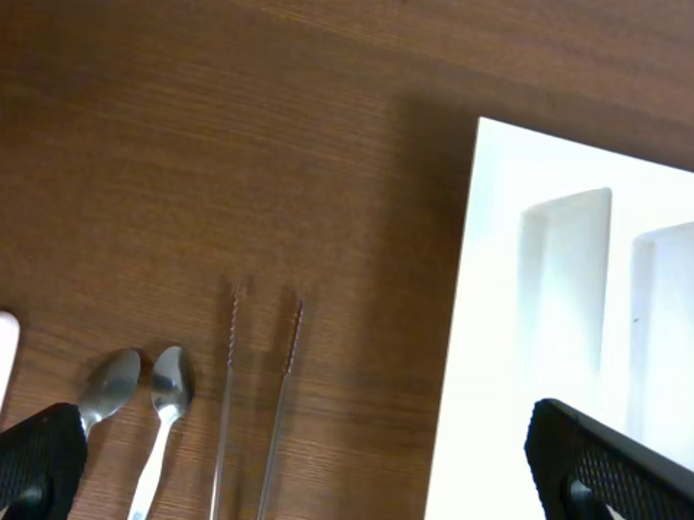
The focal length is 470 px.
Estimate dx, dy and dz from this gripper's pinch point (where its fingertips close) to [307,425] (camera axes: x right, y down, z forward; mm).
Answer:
(-16, 67, 189)

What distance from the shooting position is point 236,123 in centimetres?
31.5

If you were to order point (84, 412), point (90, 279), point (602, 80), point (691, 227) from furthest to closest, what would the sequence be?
point (602, 80)
point (691, 227)
point (90, 279)
point (84, 412)

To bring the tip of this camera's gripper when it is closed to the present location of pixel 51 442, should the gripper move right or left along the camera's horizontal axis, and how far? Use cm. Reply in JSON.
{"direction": "left", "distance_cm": 4.5}

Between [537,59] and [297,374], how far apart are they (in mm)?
299

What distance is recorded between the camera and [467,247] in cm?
27.0

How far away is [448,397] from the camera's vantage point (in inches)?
9.83

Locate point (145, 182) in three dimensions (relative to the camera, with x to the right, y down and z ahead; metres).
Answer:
(-0.131, -0.050, 0.294)

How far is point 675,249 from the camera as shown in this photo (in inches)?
12.88

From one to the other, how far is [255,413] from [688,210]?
0.30 meters

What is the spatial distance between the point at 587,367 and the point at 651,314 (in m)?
0.09

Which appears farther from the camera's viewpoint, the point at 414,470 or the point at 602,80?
the point at 602,80

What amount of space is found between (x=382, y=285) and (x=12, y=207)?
0.24 meters

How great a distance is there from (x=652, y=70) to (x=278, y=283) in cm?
34.6

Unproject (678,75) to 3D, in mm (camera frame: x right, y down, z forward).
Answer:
(265, -148, 396)

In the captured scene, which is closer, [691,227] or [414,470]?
[414,470]

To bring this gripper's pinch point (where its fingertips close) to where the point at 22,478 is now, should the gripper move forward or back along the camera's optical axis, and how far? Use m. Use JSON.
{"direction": "back", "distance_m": 0.023}

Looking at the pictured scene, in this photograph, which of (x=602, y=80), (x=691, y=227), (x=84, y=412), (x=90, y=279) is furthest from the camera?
(x=602, y=80)

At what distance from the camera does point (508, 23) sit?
37.5cm

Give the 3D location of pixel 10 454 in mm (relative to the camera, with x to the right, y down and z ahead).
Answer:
(-53, 31, 69)

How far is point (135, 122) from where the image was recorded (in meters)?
0.30

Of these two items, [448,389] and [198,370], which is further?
[198,370]

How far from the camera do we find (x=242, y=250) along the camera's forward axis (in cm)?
29.8

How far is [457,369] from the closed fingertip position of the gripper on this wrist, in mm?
174

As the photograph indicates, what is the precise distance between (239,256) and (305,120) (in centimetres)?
10.6

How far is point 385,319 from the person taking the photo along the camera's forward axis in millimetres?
307

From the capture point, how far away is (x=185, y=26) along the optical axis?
322 millimetres
